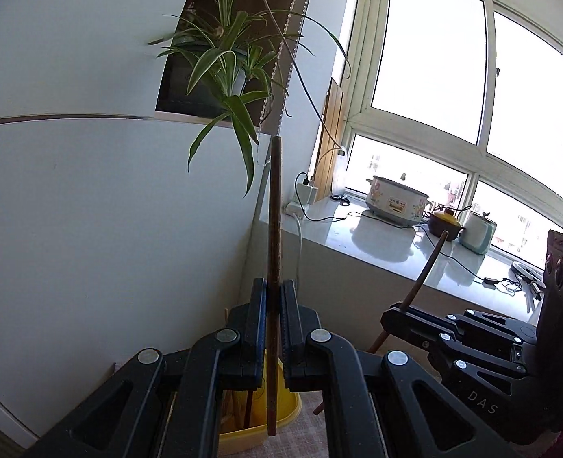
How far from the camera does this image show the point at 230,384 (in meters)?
0.07

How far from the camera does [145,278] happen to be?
32.4cm

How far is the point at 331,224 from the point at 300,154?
0.21 m

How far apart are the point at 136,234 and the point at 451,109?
51.97 inches

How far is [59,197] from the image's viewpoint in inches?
6.59

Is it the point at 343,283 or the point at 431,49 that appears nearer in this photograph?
the point at 343,283

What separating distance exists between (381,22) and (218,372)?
1.46 metres

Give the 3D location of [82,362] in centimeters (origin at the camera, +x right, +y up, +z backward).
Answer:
(-27.8, -19.4, -23.2)

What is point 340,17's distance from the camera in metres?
0.59

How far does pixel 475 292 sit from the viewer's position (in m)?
0.47

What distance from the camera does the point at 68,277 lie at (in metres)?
0.20

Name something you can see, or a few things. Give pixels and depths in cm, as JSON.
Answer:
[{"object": "yellow bin", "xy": [257, 434], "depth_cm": 18.4}]

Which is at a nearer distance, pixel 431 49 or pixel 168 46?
pixel 168 46

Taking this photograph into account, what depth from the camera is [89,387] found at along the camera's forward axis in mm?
245

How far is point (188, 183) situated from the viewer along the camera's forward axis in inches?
13.52

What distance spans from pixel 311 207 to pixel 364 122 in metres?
0.59

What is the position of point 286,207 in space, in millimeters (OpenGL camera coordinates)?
(14, 58, -677)

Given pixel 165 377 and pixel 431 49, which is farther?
pixel 431 49
